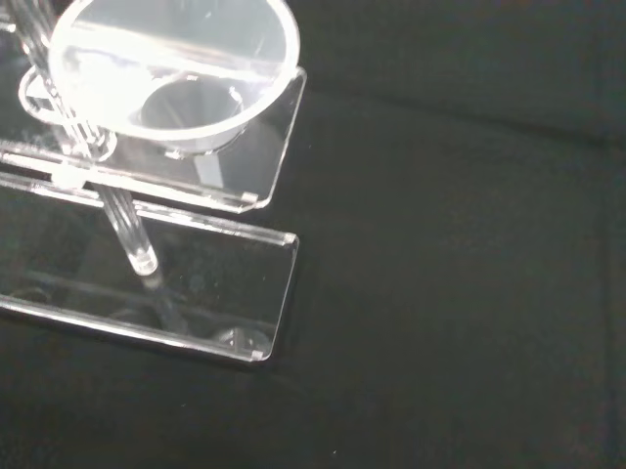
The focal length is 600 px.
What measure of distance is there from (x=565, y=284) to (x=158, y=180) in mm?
317

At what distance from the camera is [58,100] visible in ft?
0.83

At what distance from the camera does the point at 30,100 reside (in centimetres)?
25.5

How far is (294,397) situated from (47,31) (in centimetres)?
25.4

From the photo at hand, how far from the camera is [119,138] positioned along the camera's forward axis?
0.25 meters

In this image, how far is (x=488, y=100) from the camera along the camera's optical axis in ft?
1.70

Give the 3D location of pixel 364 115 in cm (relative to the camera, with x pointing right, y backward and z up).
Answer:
(4.1, -50.1, 10.1)

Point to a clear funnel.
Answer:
(175, 69)

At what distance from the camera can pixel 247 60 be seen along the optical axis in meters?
0.24

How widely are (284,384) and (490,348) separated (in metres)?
0.14

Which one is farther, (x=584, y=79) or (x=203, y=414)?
(x=584, y=79)

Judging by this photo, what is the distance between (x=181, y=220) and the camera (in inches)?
17.30

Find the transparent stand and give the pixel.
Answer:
(196, 293)

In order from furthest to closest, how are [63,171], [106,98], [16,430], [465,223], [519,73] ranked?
[519,73]
[465,223]
[16,430]
[63,171]
[106,98]

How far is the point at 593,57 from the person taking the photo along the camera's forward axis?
55.2cm

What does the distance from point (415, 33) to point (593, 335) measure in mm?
306

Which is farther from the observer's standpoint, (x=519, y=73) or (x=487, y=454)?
(x=519, y=73)

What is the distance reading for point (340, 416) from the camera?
380mm

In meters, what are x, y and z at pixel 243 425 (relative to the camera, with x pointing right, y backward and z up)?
(-0.045, -0.374, -0.119)
